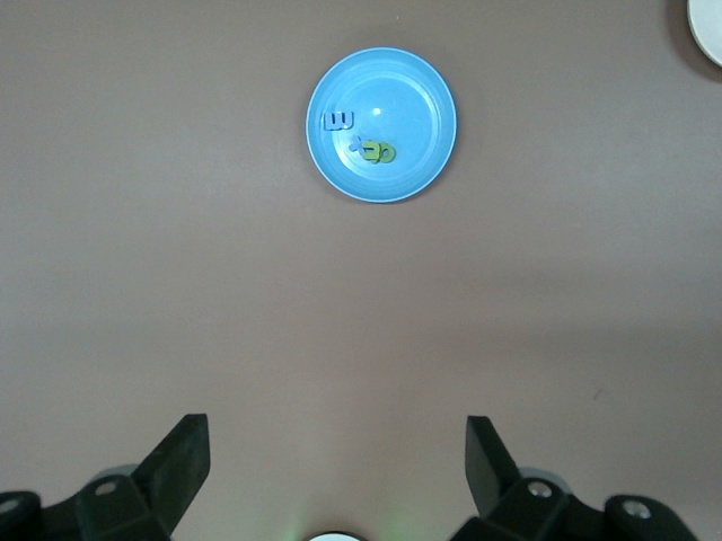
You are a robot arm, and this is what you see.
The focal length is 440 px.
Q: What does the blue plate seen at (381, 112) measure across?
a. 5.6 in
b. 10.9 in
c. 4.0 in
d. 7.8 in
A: d
